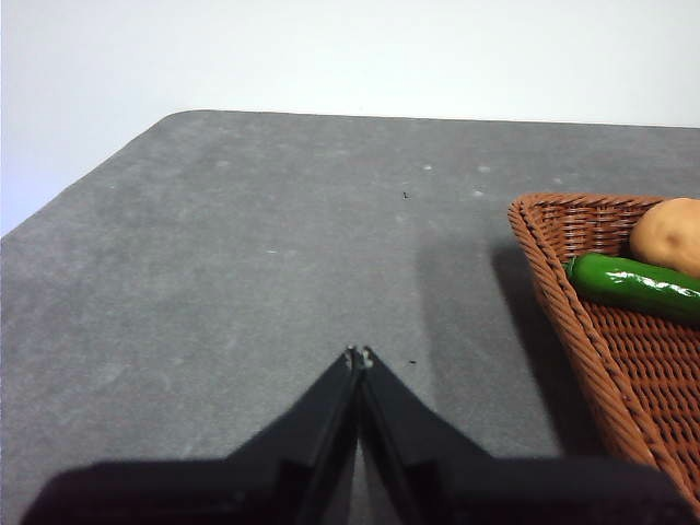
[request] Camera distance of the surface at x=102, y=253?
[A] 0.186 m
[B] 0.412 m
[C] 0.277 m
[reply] B
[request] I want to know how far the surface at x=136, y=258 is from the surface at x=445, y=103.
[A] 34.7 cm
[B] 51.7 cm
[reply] B
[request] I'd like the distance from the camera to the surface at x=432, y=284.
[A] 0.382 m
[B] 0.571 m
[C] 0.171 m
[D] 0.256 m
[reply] A
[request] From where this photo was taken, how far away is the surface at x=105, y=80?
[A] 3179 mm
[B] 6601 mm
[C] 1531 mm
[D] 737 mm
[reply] D
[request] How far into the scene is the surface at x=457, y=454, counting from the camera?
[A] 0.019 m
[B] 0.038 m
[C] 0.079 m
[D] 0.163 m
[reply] C
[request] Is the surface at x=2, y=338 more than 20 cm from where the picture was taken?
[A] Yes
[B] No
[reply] A
